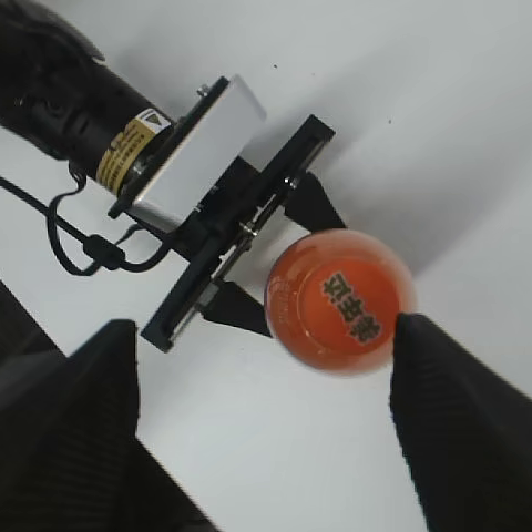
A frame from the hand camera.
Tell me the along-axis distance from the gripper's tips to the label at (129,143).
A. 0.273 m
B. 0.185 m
B
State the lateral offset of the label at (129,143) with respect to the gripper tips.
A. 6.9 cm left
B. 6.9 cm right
A
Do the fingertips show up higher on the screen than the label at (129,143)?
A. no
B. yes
A
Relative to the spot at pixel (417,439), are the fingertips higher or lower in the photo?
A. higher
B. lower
A
